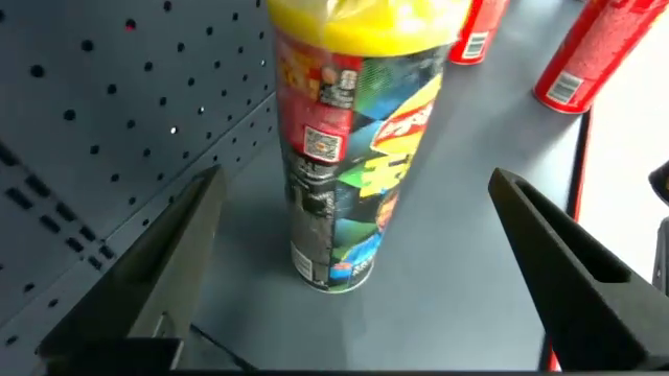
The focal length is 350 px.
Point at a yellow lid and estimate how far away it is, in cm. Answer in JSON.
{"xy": [359, 27], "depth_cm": 10.6}
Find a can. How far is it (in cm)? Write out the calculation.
Position in the image: (614, 21)
Opposite edges: (571, 26), (620, 63)
Size in the image = √((620 - 571)² + (63 - 26)²) = 61 px
Real size ≈ 6.5 cm
Distance = focal length · real size / size in the image = 350 · 6.5 / 61 = 37.3 cm
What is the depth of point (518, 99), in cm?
42.1
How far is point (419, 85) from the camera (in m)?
0.128
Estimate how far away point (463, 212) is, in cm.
31.4
